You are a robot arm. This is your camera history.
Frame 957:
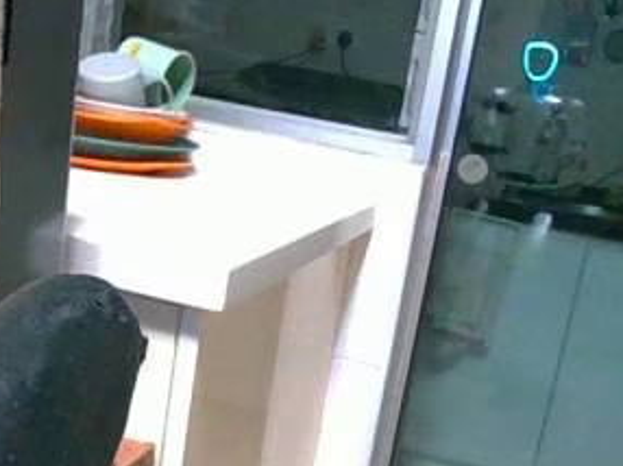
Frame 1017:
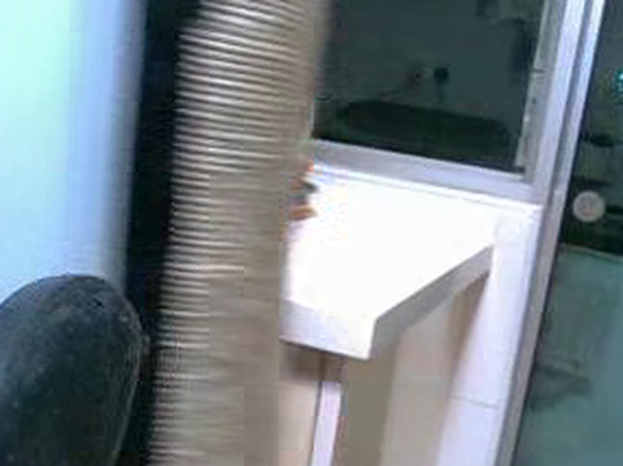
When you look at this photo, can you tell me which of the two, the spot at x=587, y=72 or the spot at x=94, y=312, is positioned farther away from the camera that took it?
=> The spot at x=587, y=72 is further away.
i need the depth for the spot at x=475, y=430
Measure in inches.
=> It's 42.2 in away.
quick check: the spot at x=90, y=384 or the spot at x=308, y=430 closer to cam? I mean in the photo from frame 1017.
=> I'd say the spot at x=90, y=384.
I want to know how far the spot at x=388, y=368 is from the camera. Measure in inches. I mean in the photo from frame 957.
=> Roughly 43.6 in.
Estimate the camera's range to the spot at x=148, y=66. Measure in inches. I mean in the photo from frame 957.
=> I'd estimate 42.5 in.
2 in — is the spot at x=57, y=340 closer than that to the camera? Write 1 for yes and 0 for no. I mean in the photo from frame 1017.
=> 0
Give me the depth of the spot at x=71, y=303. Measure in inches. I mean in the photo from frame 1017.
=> Estimated at 3.4 in.
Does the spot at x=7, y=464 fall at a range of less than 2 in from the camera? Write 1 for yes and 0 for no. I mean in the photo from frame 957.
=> 0
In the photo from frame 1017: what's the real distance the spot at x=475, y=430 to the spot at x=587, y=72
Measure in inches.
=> Around 17.8 in, point to point.
